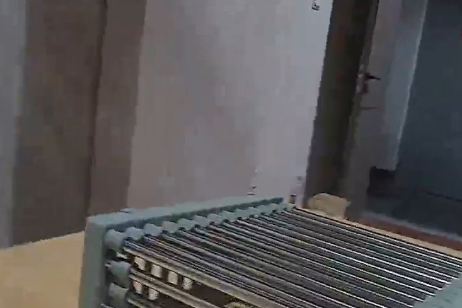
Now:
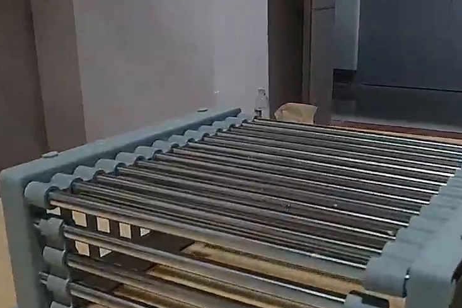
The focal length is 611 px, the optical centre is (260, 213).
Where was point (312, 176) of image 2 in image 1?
[333, 264]
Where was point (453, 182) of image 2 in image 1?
[447, 288]
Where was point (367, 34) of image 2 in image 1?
[410, 139]
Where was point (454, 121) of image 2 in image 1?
out of view
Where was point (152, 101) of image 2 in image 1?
[195, 169]
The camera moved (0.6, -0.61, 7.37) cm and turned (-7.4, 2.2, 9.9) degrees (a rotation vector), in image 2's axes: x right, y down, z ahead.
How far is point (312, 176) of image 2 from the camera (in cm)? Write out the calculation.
In image 1: (333, 264)
Lens distortion: small
Corrected for the turn = (333, 264) rotated by (7.4, -2.2, -9.9) degrees = (310, 174)
Disparity in x = 310 − 312 = -2 px, too small to triangulate
Depth by eye ≈ 32.7 cm
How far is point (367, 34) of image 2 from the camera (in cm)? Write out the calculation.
In image 1: (410, 139)
Lens distortion: small
Corrected for the turn = (410, 139) rotated by (7.4, -2.2, -9.9) degrees = (367, 35)
Disparity in y = 35 − 34 = 1 px, too small to triangulate
Depth by eye ≈ 573.6 cm
